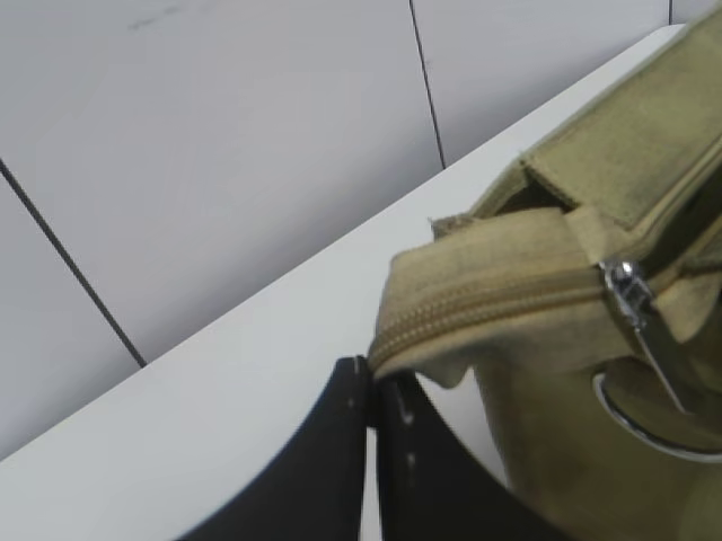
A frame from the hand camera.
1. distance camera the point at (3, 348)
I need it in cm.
around 40.5 cm
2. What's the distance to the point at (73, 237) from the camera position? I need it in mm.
around 405 mm
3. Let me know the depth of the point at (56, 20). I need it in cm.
around 35.0 cm
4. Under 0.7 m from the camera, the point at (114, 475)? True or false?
true
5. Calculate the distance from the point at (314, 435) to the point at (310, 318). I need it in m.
around 0.343 m
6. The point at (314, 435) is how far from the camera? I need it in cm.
around 8.6 cm
